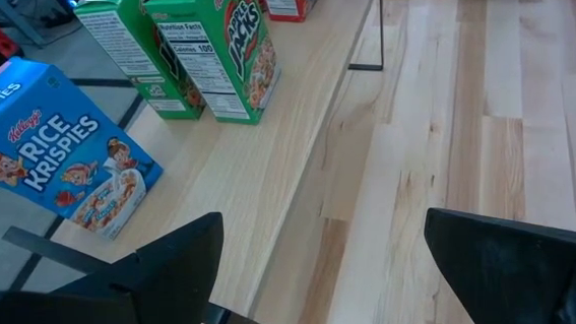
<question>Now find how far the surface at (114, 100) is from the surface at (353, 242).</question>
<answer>222.6 cm</answer>
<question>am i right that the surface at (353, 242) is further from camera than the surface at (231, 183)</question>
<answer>yes</answer>
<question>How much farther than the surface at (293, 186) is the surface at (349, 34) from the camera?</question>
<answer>8.8 cm</answer>
